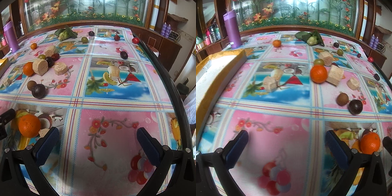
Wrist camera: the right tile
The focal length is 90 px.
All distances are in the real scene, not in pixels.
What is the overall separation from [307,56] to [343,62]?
122 millimetres

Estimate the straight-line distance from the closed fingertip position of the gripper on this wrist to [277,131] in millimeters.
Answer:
17

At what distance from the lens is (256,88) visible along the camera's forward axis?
164mm

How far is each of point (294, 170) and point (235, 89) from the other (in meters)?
0.178

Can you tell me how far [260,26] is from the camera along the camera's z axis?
2.986ft

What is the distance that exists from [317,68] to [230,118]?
0.172 metres

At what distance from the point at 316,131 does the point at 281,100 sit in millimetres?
73

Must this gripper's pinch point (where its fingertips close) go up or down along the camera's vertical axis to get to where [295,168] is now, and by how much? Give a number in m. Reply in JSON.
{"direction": "down", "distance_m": 0.039}

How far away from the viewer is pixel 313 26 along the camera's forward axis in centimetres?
90.5

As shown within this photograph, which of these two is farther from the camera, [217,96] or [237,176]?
[217,96]

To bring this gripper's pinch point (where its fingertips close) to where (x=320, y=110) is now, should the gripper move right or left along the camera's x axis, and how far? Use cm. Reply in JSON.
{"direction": "right", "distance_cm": 5.2}

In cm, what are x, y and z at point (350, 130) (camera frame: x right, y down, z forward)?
(9.0, 4.8, 11.7)

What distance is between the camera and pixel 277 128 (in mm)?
118

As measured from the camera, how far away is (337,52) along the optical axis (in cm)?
28.6

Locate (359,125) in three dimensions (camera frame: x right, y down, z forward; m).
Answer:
(0.111, 0.044, 0.122)

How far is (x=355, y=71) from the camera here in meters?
0.224

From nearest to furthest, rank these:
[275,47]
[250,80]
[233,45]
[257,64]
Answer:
[250,80], [257,64], [275,47], [233,45]

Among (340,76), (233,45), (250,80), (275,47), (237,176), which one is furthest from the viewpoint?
(233,45)

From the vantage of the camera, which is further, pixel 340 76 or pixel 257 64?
pixel 257 64

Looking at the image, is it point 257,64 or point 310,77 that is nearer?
point 310,77

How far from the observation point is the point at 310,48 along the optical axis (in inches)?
11.84

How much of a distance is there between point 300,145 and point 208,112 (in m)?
0.170

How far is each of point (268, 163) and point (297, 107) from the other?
0.296ft

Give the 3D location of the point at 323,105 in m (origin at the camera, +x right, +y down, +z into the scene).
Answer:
(0.049, 0.012, 0.145)

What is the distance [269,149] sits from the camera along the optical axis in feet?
0.323

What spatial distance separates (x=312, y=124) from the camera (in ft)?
0.406

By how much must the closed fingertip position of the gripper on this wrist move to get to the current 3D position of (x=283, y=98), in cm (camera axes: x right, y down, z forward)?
(-0.6, -4.2, 2.3)
